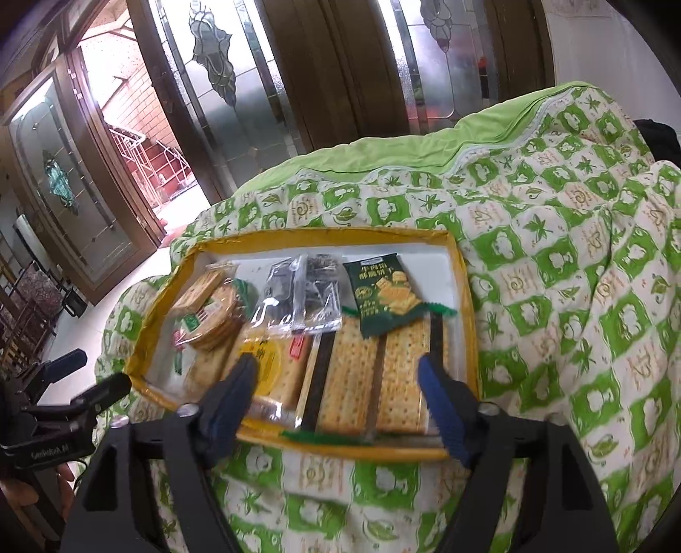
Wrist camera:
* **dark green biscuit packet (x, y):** (385, 297)
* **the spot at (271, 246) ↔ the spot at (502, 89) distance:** 950 millimeters
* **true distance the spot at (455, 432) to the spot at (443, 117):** 993 millimeters
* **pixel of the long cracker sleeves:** (362, 374)
